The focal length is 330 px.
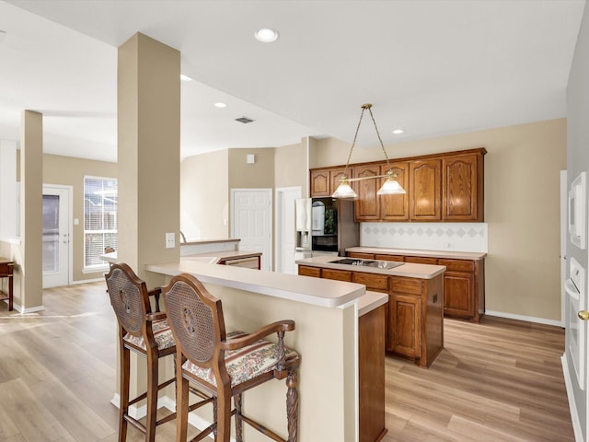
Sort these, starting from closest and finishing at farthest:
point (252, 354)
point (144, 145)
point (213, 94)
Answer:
point (252, 354) → point (144, 145) → point (213, 94)

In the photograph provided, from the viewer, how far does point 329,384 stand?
159 cm

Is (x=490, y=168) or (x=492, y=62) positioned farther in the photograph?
(x=490, y=168)

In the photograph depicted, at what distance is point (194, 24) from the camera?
2.24 metres

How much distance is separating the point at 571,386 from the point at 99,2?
4.18 metres

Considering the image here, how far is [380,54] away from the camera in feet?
8.80

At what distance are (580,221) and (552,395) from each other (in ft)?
5.20

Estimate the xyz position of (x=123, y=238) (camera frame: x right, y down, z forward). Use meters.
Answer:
(-1.25, 0.12, 2.43)

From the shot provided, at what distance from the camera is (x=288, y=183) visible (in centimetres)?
677

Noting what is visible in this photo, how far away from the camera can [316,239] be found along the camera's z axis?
567cm

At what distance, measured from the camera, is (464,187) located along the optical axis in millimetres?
4613

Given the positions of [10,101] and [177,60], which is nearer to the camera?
[177,60]

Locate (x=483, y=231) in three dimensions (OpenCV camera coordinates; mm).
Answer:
(2731, 153, 4797)

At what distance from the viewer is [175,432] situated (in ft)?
7.07

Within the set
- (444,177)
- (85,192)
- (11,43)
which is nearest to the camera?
(11,43)

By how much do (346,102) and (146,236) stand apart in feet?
8.49

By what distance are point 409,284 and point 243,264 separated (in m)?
2.15

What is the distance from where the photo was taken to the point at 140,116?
7.59 feet

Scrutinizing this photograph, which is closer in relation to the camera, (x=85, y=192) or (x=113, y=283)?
(x=113, y=283)

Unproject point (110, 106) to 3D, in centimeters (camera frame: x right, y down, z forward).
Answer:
(-238, -148, 430)

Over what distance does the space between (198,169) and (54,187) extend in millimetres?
2865

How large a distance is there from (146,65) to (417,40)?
199 centimetres

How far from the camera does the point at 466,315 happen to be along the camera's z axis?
172 inches
